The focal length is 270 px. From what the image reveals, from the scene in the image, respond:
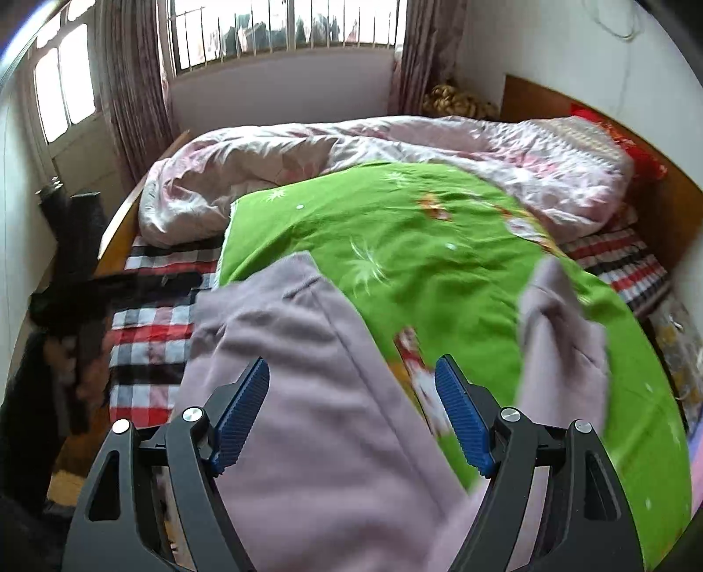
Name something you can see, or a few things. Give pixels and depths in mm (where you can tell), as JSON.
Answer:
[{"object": "barred window", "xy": [285, 31]}, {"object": "green blanket", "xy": [439, 246], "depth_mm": 283}, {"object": "pant leg", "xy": [303, 351], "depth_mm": 203}, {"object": "crumpled pink floral duvet", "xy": [307, 158], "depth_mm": 584}]

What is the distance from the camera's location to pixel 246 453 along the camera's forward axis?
0.509 ft

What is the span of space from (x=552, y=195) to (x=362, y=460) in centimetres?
86.6

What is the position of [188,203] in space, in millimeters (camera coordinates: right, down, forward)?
(-398, -212, 542)

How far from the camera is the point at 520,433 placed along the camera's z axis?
0.201ft

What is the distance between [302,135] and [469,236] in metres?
0.648

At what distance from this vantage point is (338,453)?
6.23 inches

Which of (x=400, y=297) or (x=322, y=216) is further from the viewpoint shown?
(x=322, y=216)

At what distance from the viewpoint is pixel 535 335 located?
0.191 meters

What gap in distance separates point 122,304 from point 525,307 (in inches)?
26.98

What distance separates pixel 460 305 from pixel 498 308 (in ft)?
0.140

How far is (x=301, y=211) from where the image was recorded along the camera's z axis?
34.3cm

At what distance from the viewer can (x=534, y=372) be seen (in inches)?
6.76

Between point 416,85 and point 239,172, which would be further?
point 416,85

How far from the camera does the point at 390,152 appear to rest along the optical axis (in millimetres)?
596

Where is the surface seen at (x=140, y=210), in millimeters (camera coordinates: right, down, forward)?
(-564, -213, 531)

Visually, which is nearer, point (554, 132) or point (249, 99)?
point (554, 132)

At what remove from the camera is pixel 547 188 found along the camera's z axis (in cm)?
64.5
